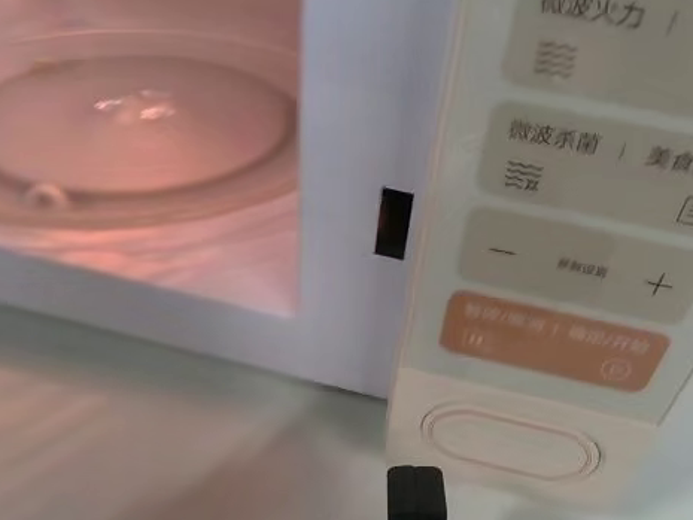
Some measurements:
Distance of point (343, 298) from the lens in centimetres? Answer: 20.1 cm.
Point (353, 507): more than 40 cm from the lens or not? Reply YES or NO. Answer: NO.
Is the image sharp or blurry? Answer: It is rather soft and blurry, especially in the small printed text.
In this image, which is closer: point (81, 24) or point (306, 237)? Answer: Point (306, 237).
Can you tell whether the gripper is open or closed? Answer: No, too little of it is visible.
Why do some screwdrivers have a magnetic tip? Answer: The magnet holds steel screws on the tip so they are easier to place and less likely to drop.
What is the depth value of the button at (516, 441) in centimetres? Answer: 18.2 cm.
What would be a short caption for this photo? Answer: Open microwave and its control panel
